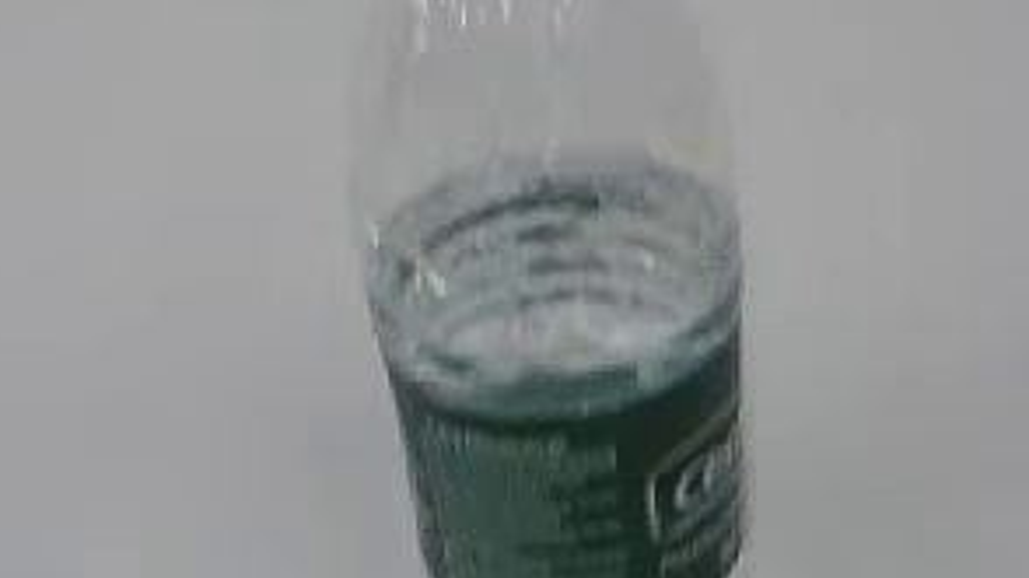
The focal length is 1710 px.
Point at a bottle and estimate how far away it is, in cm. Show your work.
Pixel: (544, 194)
Endpoints: (359, 223), (731, 180)
Size in the image = sqrt((731 - 359)**2 + (223 - 180)**2) = 374 px
Physical size ~ 5.7 cm
Depth = focal length * physical size / size in the image = 1710 * 5.7 / 374 = 26.1 cm
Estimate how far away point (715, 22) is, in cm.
48.8
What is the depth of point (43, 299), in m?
0.420
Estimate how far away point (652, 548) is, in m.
0.280
